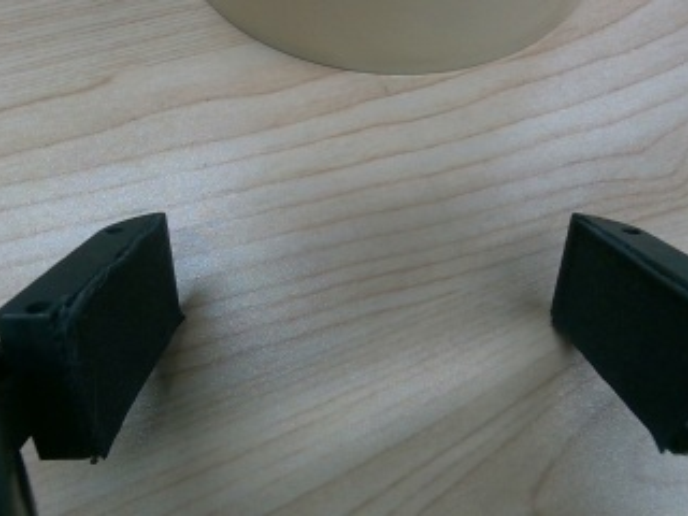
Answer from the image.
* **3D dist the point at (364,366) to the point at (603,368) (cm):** 4.3
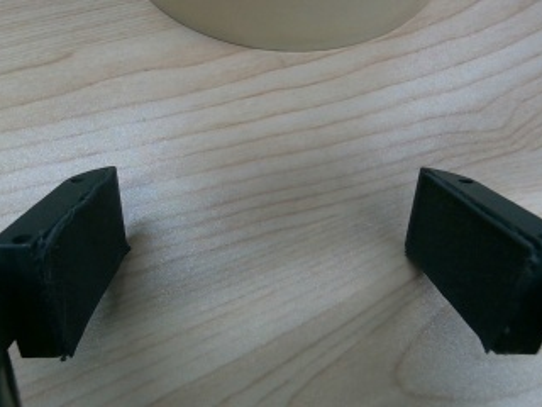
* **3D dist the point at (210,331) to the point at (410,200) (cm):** 6.8
